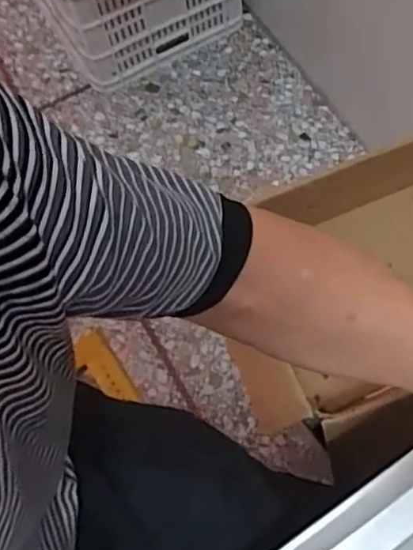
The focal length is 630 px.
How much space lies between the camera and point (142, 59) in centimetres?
141.7

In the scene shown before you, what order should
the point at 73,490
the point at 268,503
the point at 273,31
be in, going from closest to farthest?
the point at 73,490
the point at 268,503
the point at 273,31

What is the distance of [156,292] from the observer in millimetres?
360

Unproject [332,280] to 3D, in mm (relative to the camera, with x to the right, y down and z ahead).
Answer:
(76, 3, 376)

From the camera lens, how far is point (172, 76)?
1.456m

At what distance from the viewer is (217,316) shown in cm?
40.9

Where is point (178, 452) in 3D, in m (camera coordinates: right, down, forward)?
(-0.023, 0.159, 0.600)

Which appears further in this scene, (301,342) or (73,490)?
(73,490)

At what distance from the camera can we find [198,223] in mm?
369

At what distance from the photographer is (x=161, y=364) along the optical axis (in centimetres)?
123.4

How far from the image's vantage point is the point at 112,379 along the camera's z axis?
75.0 centimetres

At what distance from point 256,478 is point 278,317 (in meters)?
0.253

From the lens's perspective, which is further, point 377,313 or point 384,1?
point 384,1

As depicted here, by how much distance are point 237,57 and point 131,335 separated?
27.39 inches

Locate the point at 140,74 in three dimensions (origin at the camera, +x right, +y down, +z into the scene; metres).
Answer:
(-0.154, -0.473, 1.459)

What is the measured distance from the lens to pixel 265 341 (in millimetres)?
412

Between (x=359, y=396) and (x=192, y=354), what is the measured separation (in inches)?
17.18

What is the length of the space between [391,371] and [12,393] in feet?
0.733

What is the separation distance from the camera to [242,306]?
39.5 centimetres

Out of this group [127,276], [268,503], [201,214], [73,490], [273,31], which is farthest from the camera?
[273,31]

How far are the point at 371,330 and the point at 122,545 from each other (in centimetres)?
28.8

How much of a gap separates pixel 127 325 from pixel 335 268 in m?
0.925
